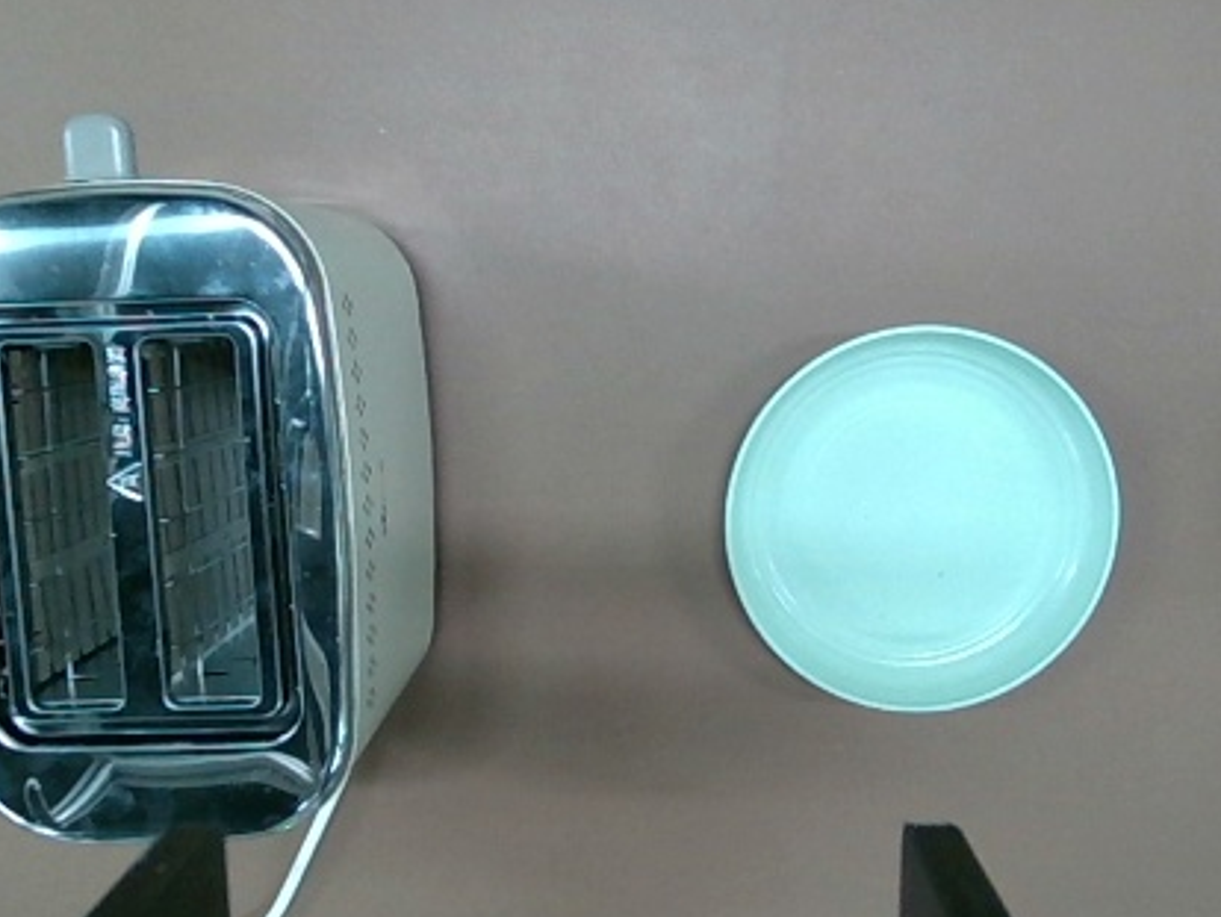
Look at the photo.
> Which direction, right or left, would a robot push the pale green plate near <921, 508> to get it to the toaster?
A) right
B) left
B)
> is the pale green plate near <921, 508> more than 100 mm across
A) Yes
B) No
A)
